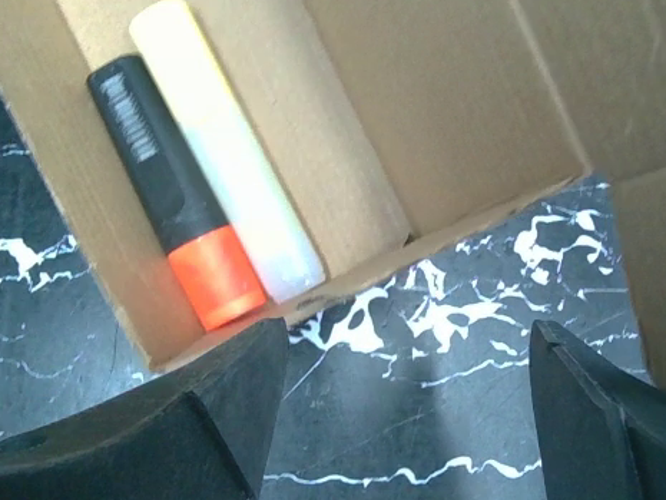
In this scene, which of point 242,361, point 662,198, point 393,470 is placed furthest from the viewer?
point 393,470

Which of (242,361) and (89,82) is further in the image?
(89,82)

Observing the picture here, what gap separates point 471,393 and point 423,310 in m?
0.040

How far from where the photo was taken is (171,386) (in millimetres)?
105

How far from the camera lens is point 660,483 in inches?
2.43

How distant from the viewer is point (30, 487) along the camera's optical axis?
60 mm

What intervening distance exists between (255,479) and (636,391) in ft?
0.251

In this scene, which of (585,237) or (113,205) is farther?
(585,237)

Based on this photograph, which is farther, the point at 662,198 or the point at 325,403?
the point at 325,403

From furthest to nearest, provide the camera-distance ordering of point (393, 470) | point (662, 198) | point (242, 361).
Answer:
point (393, 470) → point (242, 361) → point (662, 198)

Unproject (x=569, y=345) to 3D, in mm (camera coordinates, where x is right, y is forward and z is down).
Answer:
(45, 114, 19)

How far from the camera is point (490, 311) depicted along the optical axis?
0.260 metres

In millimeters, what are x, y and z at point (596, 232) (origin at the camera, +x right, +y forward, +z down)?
(119, 266, -8)

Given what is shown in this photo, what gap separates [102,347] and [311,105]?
4.94 inches

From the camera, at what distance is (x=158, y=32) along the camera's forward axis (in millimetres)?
244

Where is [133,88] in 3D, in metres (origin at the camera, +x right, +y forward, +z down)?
(-0.072, 0.245, -0.060)

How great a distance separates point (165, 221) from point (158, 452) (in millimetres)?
165

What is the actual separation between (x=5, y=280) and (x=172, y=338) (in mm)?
86

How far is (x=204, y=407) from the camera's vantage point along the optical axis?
3.94 inches

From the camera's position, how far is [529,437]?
24.9cm

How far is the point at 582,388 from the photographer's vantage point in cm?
9.4

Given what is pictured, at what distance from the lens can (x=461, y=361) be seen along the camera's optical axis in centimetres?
25.6

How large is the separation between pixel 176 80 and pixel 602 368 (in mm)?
194
